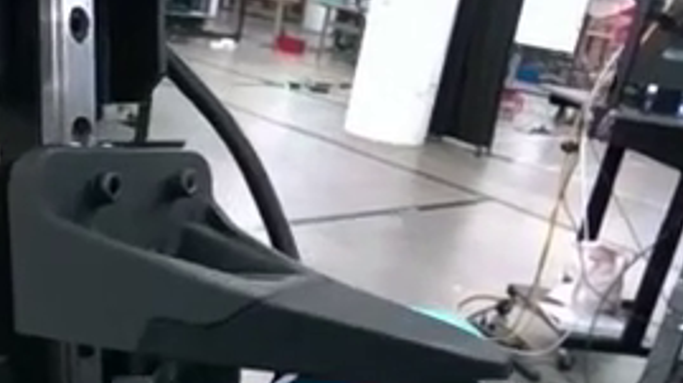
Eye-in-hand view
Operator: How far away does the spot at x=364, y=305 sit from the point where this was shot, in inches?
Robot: The camera is 5.1 inches from the spot at x=364, y=305.
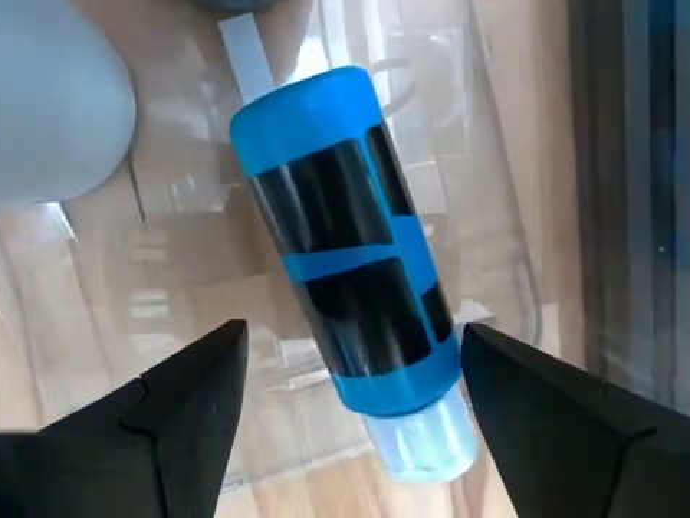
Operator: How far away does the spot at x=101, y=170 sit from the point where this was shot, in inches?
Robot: The camera is 4.4 inches from the spot at x=101, y=170.
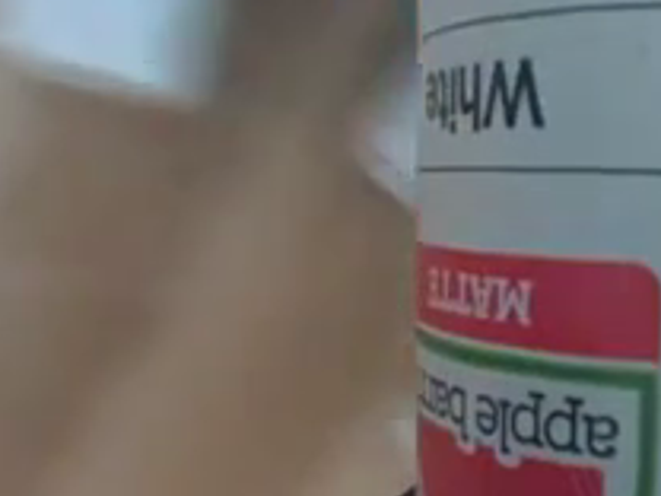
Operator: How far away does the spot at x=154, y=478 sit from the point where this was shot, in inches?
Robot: The camera is 7.7 inches from the spot at x=154, y=478.
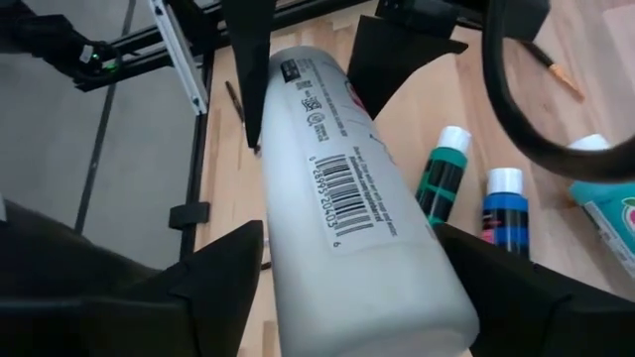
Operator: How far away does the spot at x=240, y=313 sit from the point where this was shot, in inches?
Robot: The camera is 3.3 inches from the spot at x=240, y=313.
